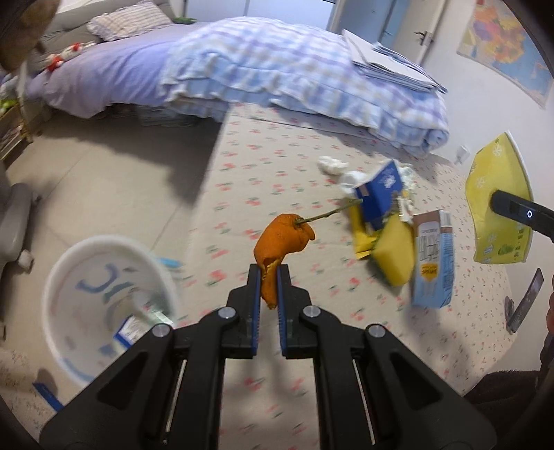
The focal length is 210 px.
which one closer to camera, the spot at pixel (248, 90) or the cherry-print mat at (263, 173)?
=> The cherry-print mat at (263, 173)
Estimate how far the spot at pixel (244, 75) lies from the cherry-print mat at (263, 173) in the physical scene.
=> 24.4 centimetres
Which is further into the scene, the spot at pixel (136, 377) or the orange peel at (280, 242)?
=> The orange peel at (280, 242)
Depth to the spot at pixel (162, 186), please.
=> 62.6 centimetres
